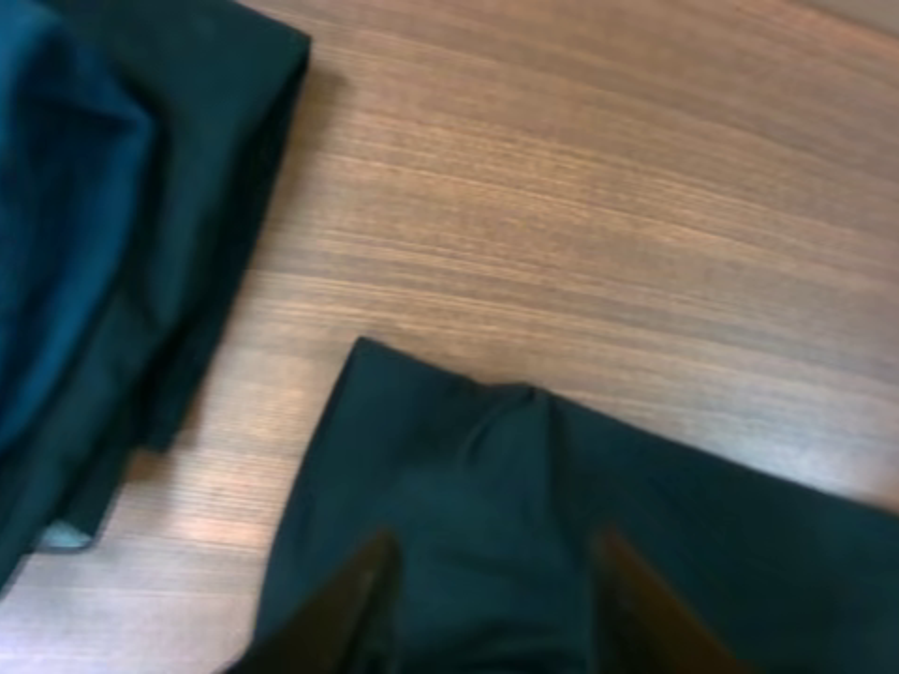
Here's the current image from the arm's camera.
Would you say the bright blue soft fabric garment at <23, 130> is left or right of the gripper? Answer in a sentence.

I'd say left.

Tell me whether the bright blue soft fabric garment at <23, 130> is above or below the gripper axis in the wrist view, and how far. Answer in a sentence.

Jog 1.8in up.

Determine how far the end effector tips are from the black fabric at <486, 468>. Tell me briefly.

Roughly 8.7in.

Camera-to-bright blue soft fabric garment at <23, 130> range? Answer in a sentence.

I'd estimate 8.0in.

